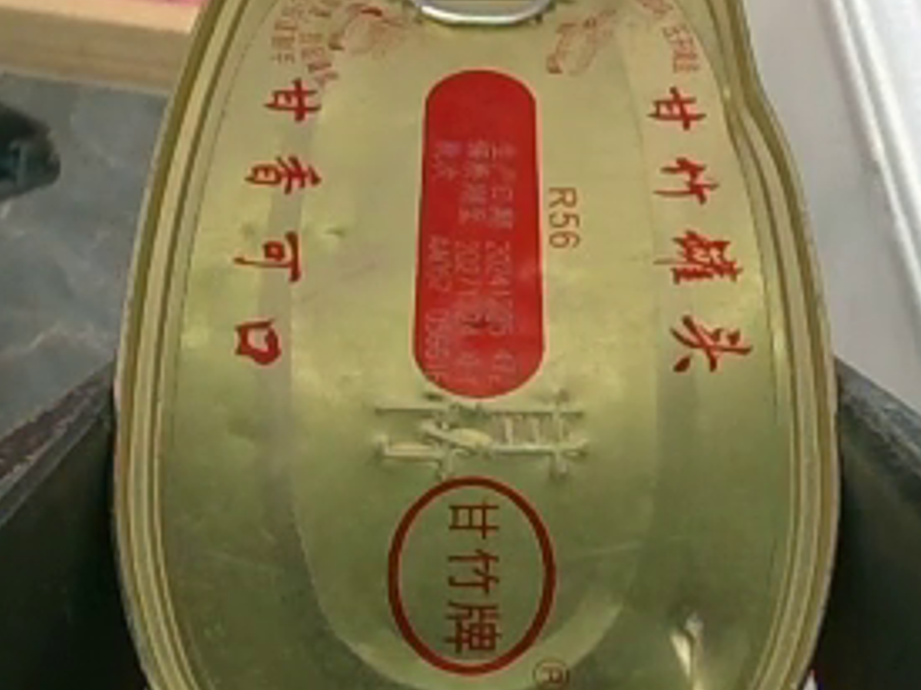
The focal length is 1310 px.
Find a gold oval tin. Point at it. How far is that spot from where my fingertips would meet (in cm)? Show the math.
Where the fingertips would meet: at (479, 393), depth ≈ 14.9 cm
Gold oval tin: at (477, 477), depth ≈ 11.8 cm
Forward = object depth − fingertip depth = 11.8 − 14.9 = -3.1 cm
Right of the fingertips ≈ 0.0 cm
Down from the fingertips ≈ 0.4 cm
Distance = √(forward² + right² + down²) = √((-3.1)² + 0.0² + 0.4²) = 3.1 cm
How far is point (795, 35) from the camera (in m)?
0.313
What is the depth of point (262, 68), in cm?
13.5
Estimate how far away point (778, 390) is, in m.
0.123
